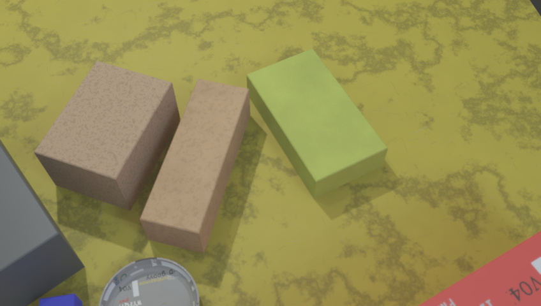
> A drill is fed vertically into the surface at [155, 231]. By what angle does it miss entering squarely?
Approx. 90 degrees
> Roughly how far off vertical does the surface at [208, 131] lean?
Approx. 90 degrees
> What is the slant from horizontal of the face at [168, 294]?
Approx. 0 degrees
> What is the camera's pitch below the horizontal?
Approx. 58 degrees
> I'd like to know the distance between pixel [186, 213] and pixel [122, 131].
Approx. 8 centimetres
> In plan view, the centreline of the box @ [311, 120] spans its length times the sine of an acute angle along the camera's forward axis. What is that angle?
Approx. 62 degrees
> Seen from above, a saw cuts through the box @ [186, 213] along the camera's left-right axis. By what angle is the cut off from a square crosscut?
Approx. 14 degrees
